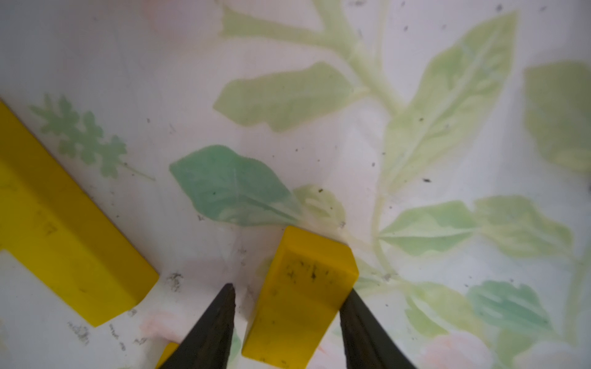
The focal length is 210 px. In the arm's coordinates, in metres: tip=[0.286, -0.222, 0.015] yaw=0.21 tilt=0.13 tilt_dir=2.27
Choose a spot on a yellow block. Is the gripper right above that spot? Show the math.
Yellow block: at (301, 306)
Spot straight below the gripper: (289, 295)
Gap right in the picture ≈ 0.005 m
Gap up in the picture ≈ 0.006 m, after correcting for the viewing angle (in raw pixels, the point is below the landing spot)
Picture right, in the arm's axes = (cos(yaw), sin(yaw)) = (cos(0.21), sin(0.21)) = (0.978, 0.208)
Picture up, in the arm's axes = (-sin(yaw), cos(yaw)) = (-0.208, 0.978)
Move = gap right × picture right + gap up × picture up = 0.005 × (0.978, 0.208) + 0.006 × (-0.208, 0.978) = (0.004, 0.007) m
Goal = tip + move = (0.286, -0.222) + (0.004, 0.007) = (0.290, -0.215) m
Length of the move = √(0.004² + 0.007²) = 0.008 m
Lined up (within 0.02 m)? 0.008 < 0.02, so yes
